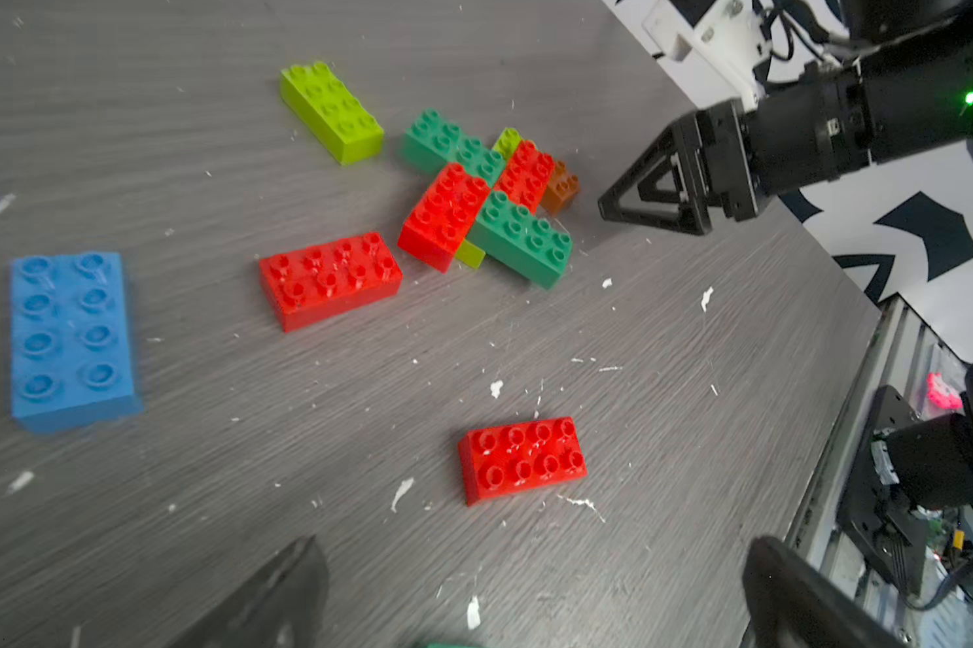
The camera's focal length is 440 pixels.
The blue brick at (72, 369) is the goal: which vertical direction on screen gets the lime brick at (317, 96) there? down
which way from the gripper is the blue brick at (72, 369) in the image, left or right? left
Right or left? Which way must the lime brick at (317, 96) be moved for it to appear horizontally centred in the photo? right
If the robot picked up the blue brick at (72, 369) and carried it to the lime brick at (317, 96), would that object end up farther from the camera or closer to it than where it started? farther
